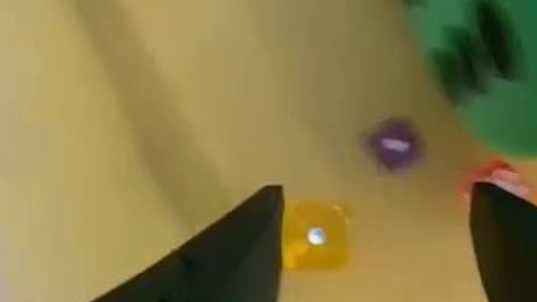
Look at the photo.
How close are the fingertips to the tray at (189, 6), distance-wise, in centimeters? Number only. 9.9
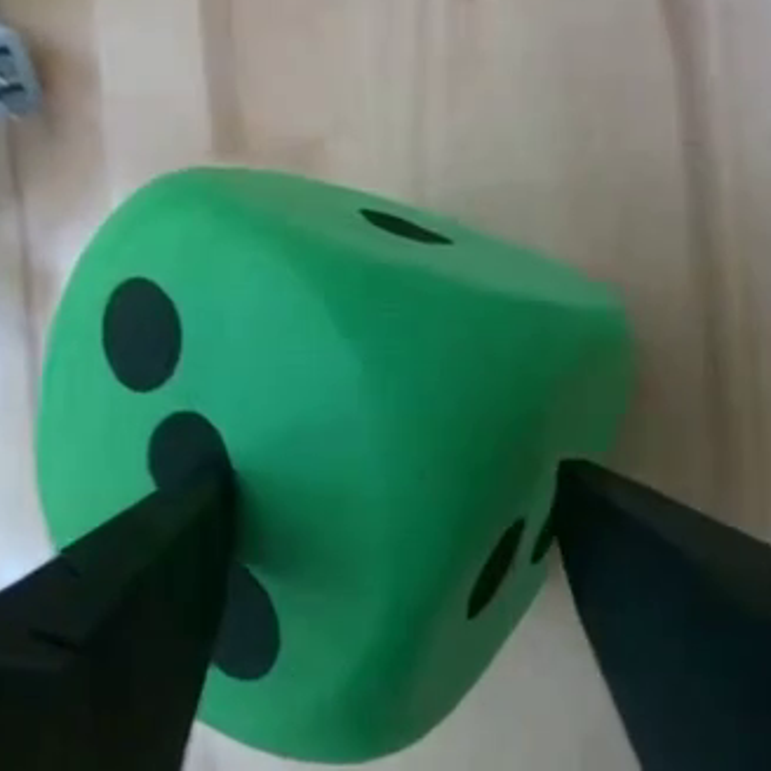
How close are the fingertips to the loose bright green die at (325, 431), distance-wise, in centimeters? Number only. 2.9
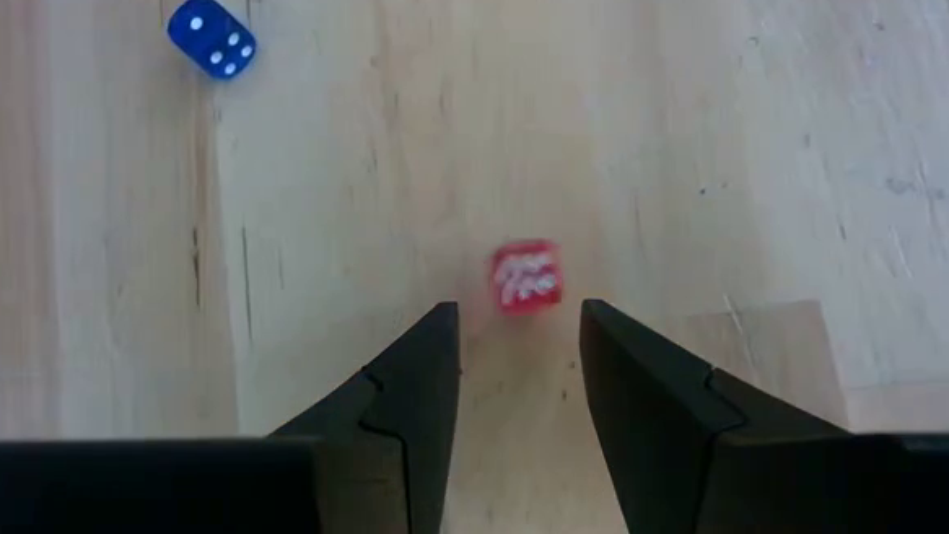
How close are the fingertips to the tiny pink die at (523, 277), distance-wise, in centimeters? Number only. 1.7
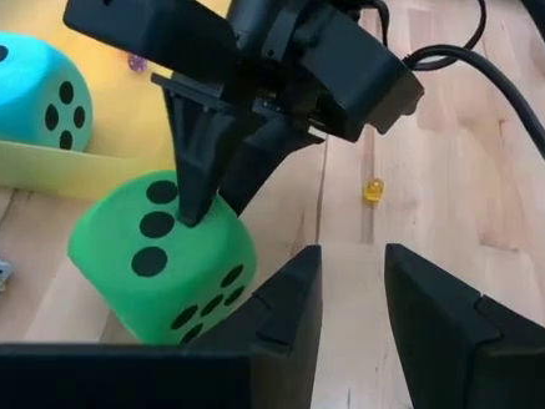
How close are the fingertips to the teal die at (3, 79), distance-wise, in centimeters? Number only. 26.8
